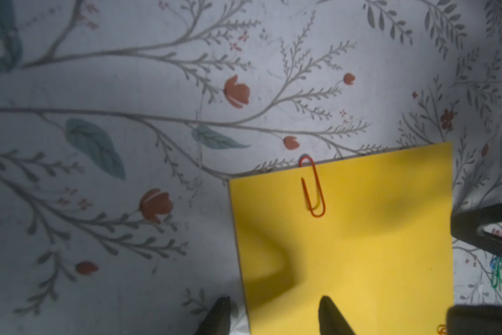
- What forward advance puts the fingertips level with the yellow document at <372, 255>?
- 3.4 centimetres
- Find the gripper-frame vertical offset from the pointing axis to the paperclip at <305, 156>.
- 5.2 centimetres up
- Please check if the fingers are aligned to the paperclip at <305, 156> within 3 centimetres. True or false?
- false
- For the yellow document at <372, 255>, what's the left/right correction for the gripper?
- 5.9 centimetres to the right
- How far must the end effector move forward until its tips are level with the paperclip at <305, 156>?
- 3.7 centimetres
